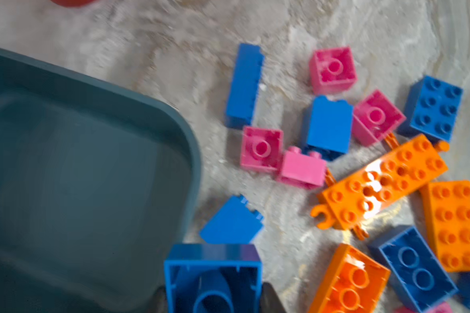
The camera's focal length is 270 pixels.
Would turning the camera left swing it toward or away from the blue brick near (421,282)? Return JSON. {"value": "away from"}
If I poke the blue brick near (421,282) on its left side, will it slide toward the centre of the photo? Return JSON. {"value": "no"}
